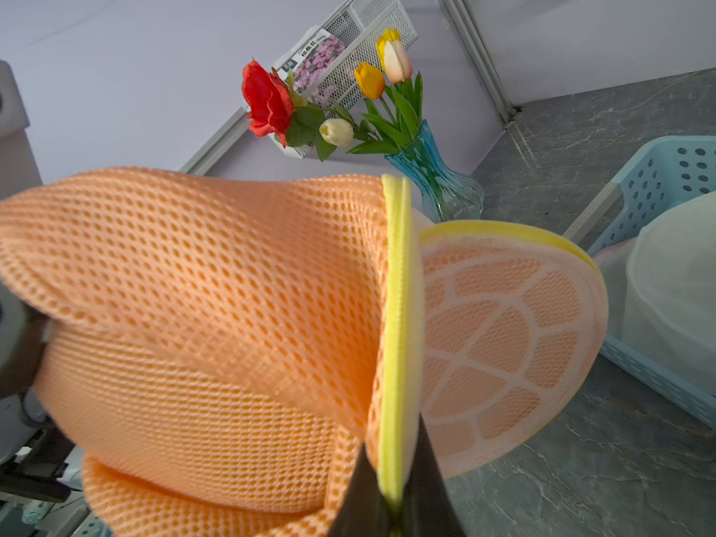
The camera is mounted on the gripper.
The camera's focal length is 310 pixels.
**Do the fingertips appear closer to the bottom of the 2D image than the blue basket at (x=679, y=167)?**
yes

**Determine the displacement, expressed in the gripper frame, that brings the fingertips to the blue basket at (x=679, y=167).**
30.2cm to the right, 2.1cm up, 26.9cm forward

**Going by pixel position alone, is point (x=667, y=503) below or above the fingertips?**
below

